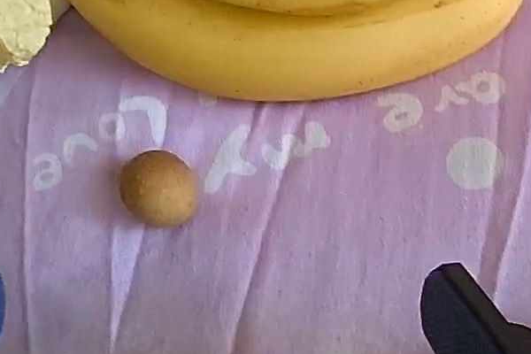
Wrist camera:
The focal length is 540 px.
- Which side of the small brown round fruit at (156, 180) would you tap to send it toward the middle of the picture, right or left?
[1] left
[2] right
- 1
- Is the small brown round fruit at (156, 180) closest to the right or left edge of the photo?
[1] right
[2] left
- 2
